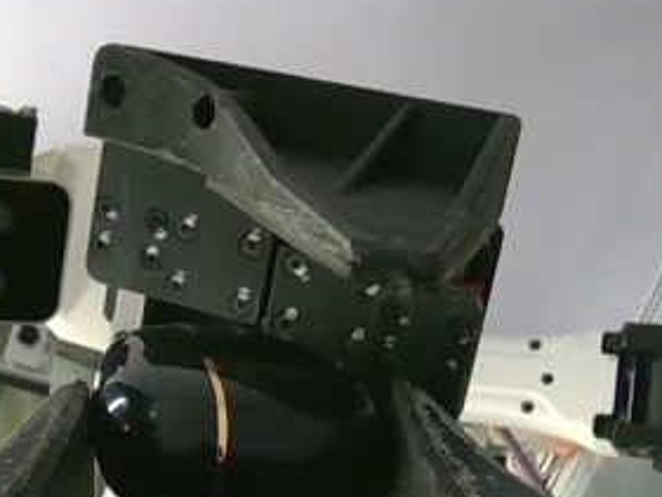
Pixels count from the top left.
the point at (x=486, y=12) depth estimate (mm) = 721
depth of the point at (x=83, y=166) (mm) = 258
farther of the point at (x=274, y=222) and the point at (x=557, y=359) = point at (x=557, y=359)
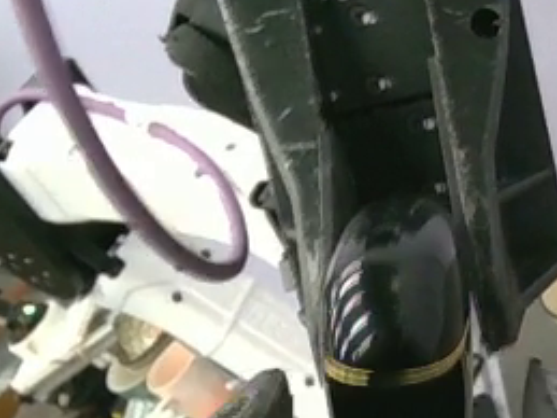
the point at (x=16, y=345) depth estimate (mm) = 1539
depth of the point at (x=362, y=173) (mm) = 219
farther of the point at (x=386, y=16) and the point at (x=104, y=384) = point at (x=104, y=384)
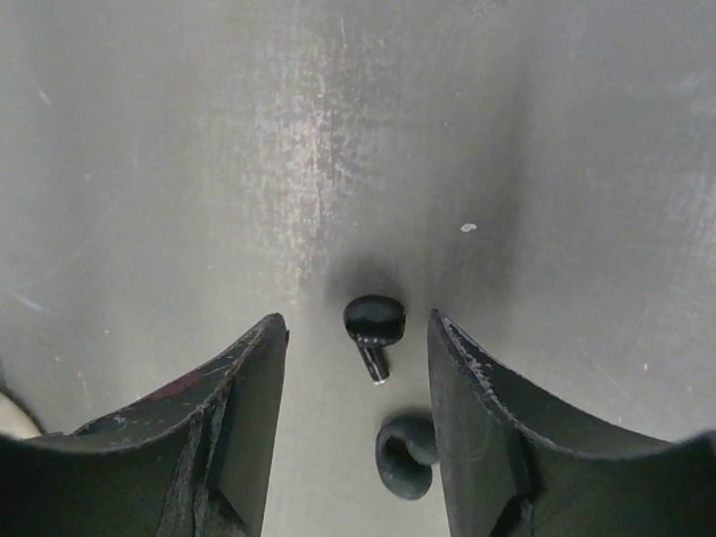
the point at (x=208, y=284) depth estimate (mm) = 179
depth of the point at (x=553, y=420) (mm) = 77
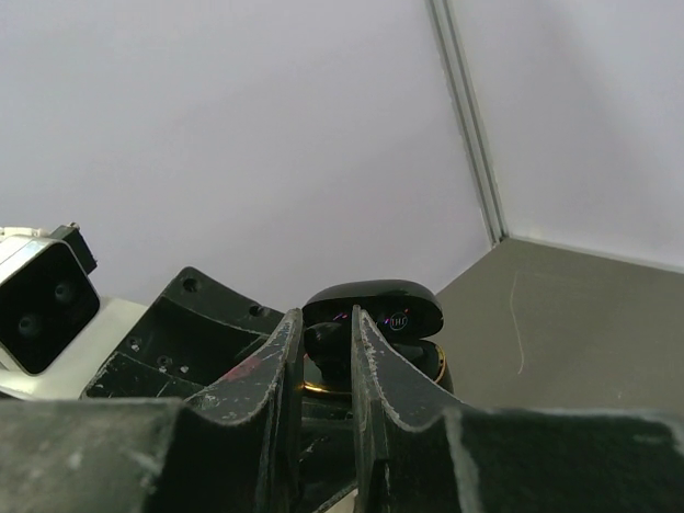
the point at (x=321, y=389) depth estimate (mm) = 153
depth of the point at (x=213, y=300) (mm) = 192
